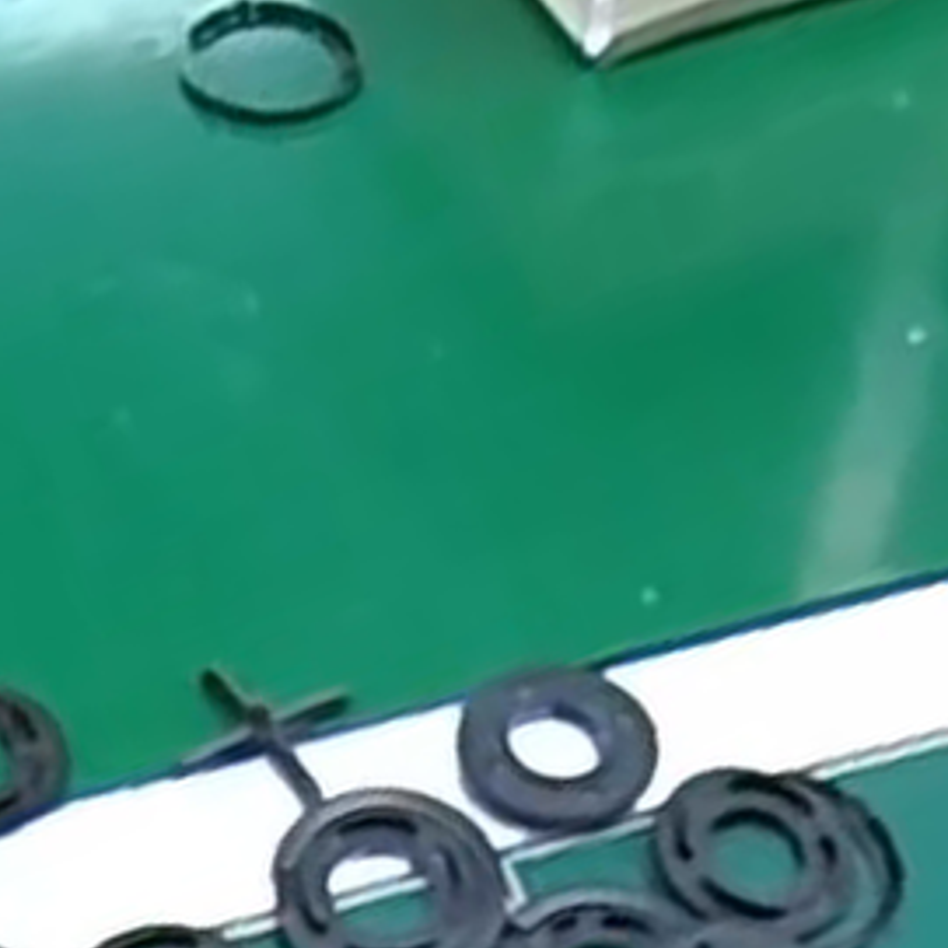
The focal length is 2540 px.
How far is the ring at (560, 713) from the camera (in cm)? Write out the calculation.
Endpoints: (455, 750), (658, 750)
Physical size: about 4.5 cm
Size in the image = 658 - 455 = 203 px
Depth = focal length * physical size / size in the image = 2540 * 4.5 / 203 = 56.3 cm
